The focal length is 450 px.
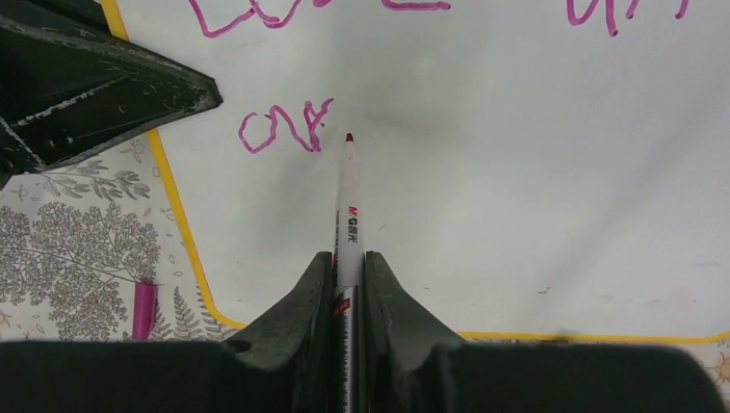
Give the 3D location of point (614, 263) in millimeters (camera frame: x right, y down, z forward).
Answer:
(134, 31, 244)

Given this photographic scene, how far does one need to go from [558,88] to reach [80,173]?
1.127 feet

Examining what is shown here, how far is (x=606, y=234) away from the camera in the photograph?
23.3 cm

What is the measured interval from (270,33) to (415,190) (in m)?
0.100

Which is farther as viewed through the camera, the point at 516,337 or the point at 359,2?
the point at 516,337

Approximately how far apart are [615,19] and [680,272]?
15.1 centimetres

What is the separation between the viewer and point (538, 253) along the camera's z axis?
245 mm

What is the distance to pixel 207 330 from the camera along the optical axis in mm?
327

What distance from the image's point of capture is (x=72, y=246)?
0.337 metres

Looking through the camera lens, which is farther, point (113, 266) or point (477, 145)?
point (113, 266)

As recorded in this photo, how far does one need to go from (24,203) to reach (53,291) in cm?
7.5

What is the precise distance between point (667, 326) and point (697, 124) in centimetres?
13.9

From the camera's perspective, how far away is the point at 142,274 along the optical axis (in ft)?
1.093

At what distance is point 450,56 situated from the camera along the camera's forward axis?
184 millimetres

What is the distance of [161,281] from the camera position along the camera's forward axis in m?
0.332

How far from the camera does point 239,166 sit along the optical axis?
0.725 feet

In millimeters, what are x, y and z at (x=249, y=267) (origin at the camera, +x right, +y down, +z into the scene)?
(-69, 37, 266)

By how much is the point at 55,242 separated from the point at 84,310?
2.29 inches

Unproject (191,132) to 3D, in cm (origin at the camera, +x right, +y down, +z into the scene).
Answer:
(-8.0, -3.4, 20.5)

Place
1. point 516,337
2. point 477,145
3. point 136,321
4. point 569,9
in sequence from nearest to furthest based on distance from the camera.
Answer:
point 569,9
point 477,145
point 516,337
point 136,321

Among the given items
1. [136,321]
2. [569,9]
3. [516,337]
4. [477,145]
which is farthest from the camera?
[136,321]

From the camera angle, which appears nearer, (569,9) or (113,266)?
(569,9)

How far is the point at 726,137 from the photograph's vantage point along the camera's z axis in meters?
0.195
